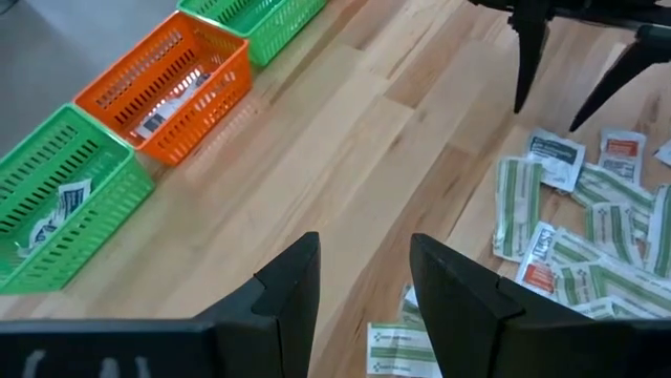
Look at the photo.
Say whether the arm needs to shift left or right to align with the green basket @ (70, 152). left
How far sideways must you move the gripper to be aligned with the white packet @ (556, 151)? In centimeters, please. 18.1 cm to the right
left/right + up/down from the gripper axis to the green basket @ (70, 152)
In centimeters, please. 28.0 cm to the left, 2.3 cm down
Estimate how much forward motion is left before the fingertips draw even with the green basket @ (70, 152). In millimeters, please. 234 mm
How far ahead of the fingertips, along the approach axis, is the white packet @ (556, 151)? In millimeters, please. 194 mm
